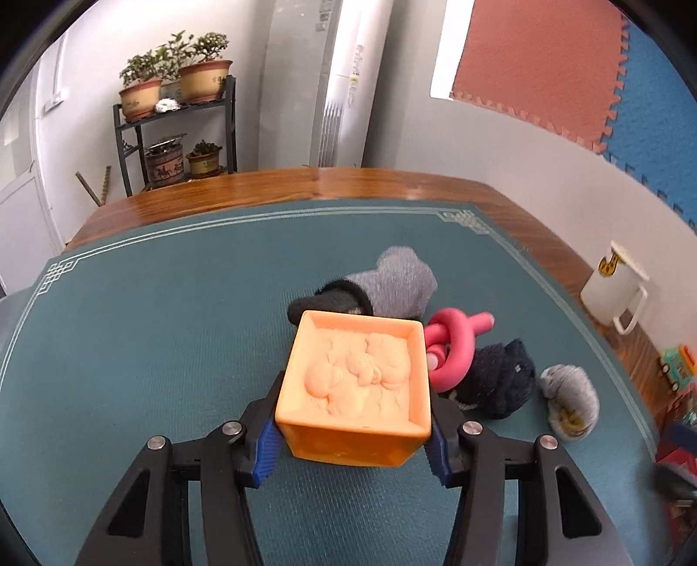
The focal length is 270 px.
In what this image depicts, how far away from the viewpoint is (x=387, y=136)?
108.2cm

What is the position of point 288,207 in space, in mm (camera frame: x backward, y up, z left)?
(-337, 131, 85)

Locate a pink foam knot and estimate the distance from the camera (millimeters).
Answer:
(453,348), 147 millimeters

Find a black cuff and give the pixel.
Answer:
(354, 291)

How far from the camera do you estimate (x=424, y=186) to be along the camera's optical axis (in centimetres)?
48.8

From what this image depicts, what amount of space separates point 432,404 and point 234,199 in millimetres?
389

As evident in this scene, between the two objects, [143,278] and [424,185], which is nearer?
[143,278]

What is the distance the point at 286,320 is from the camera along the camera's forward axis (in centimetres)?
20.1

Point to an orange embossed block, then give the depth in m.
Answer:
(355,383), 0.094 m

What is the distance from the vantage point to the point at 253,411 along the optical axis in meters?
0.086

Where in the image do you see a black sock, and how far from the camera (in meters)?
(501, 383), 0.136 meters

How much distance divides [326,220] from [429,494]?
11.90 inches

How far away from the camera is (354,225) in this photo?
320mm

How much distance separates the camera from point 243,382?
6.27 inches

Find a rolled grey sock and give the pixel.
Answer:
(571,401)

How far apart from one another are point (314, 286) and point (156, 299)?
149 mm

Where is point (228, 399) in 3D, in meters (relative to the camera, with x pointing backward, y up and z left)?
(-0.149, -0.059, 0.078)

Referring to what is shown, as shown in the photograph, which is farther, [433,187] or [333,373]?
[433,187]

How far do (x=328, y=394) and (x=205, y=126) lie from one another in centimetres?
153.6

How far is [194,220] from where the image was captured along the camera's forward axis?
300 mm

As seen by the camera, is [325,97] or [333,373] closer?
[333,373]

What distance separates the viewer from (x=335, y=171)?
487 millimetres
